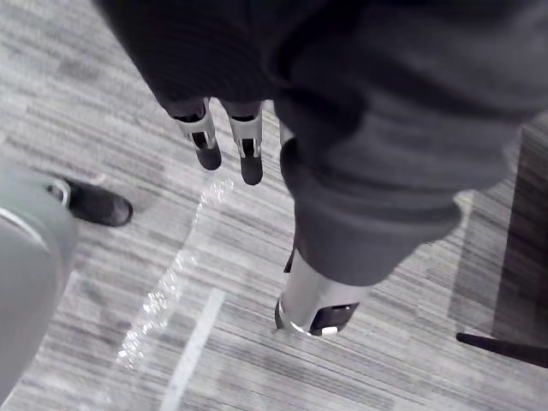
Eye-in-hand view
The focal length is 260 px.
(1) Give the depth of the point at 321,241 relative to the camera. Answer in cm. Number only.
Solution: 9.5
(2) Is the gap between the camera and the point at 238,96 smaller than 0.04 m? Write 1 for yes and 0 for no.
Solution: 0
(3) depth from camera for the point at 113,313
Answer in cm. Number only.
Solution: 48.6
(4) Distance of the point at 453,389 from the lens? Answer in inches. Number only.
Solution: 25.2
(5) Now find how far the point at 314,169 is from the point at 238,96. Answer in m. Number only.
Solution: 0.039
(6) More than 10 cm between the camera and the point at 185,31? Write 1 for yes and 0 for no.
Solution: 0
